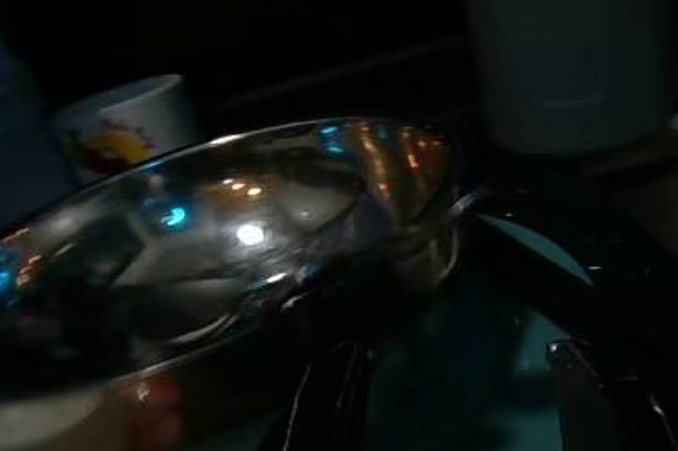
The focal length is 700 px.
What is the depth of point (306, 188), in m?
0.279
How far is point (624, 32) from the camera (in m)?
0.378
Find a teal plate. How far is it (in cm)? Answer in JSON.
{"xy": [448, 423], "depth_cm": 20.8}
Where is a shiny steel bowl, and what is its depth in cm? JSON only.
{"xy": [180, 247], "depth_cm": 27.2}
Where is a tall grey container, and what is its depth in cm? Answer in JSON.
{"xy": [570, 9], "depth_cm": 36.8}
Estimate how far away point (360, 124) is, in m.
0.276
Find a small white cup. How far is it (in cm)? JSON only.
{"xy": [120, 119], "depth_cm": 43.2}
